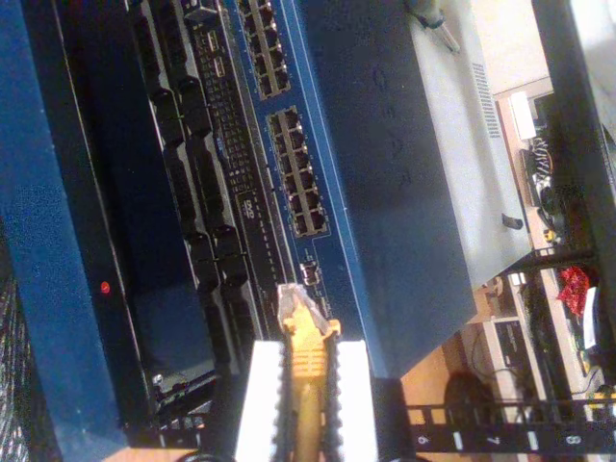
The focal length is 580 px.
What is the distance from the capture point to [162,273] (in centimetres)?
54.7

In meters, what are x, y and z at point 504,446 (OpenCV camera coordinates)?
(0.108, 0.123, 0.335)

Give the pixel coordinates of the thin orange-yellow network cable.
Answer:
(306,386)

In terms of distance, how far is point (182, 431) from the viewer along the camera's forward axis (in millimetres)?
489

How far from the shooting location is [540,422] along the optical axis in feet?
1.060

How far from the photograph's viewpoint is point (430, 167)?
1.748 ft

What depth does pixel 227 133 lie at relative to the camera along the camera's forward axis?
416mm

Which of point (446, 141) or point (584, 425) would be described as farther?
point (446, 141)

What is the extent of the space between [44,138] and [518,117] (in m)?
2.270

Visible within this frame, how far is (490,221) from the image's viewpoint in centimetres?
77.7

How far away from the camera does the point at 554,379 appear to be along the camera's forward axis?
7.734ft

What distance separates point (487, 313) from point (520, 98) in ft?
3.075

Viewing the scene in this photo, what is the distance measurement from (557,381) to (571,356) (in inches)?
5.04

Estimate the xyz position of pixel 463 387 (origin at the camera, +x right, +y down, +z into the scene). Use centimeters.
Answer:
(68.6, 73.2, 272.7)

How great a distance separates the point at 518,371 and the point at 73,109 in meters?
2.371

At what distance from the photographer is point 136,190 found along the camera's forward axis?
0.506 metres

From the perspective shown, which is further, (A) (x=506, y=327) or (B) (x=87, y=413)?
(A) (x=506, y=327)

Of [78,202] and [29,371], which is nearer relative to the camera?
[29,371]
